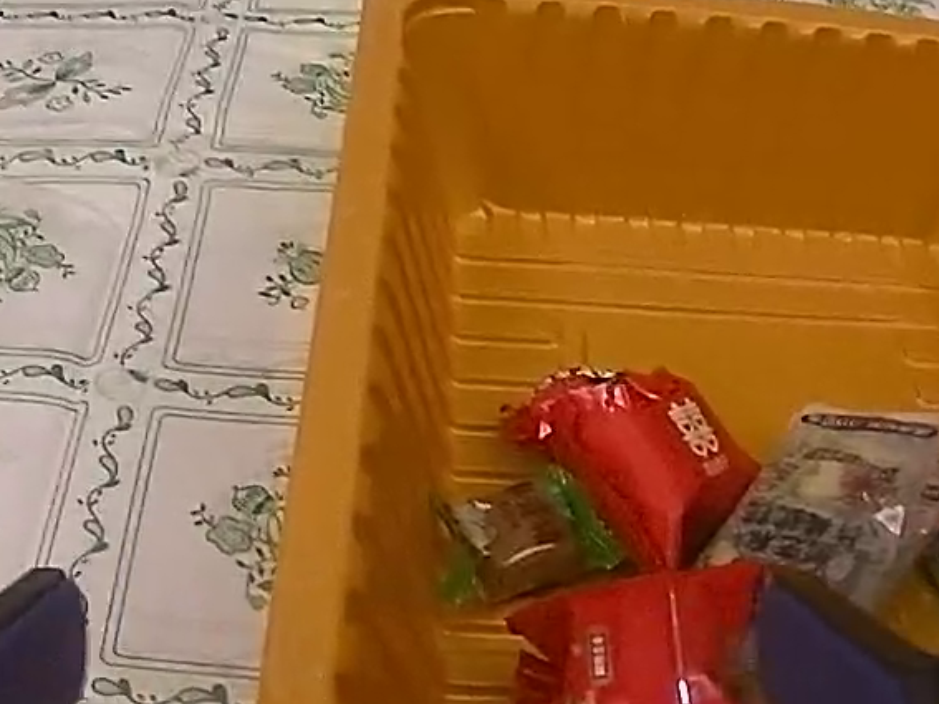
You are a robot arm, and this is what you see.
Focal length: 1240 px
What gripper opening do I need for the bright red packet at <645, 446> in mm? Leave out the unit.
Answer:
49
Which is the more faraway one, the orange plastic tray or the bright red packet at <645, 446>?
Answer:
orange plastic tray
